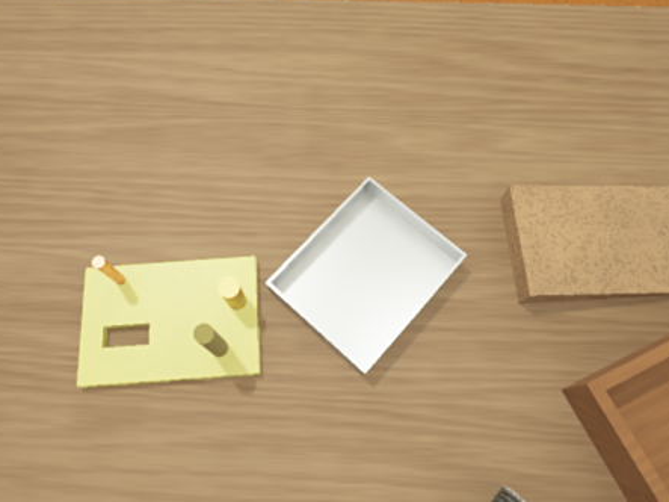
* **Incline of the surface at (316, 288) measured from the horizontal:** 0 degrees
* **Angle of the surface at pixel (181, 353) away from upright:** 90 degrees
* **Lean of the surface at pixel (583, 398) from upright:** 0 degrees
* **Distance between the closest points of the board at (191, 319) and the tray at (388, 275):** 0.9 centimeters
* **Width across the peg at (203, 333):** 1.3 centimeters
